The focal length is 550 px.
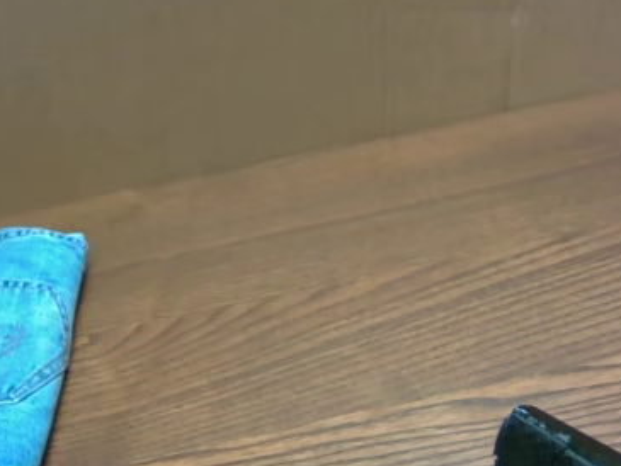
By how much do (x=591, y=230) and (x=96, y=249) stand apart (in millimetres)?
408

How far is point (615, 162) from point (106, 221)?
0.478 meters

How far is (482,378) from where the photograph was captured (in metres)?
0.323

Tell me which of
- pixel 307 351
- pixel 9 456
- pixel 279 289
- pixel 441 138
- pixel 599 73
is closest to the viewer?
pixel 9 456

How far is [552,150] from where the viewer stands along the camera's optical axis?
56.5cm

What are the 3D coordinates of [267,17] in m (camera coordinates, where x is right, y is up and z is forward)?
(-0.043, 0.212, 0.543)

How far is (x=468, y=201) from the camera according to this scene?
19.46 inches

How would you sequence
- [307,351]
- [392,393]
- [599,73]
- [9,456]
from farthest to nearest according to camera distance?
1. [599,73]
2. [307,351]
3. [392,393]
4. [9,456]

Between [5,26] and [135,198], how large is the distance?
8.08 inches

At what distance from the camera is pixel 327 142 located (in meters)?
0.626

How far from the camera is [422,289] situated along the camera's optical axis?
398 mm

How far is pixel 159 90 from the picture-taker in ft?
1.807

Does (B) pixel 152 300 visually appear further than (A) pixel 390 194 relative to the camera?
No

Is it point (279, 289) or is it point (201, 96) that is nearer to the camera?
point (279, 289)

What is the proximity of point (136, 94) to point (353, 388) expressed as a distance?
0.378 m

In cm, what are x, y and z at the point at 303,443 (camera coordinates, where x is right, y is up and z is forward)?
(-0.4, -11.1, 29.4)

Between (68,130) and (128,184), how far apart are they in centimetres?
8.6

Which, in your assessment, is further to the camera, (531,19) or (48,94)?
(531,19)

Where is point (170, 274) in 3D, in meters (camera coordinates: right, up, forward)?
(-0.114, -0.034, 0.441)

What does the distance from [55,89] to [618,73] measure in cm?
62.4

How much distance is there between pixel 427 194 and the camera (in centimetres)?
51.4

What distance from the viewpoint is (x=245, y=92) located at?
0.574 meters

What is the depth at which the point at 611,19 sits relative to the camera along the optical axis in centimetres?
64.2
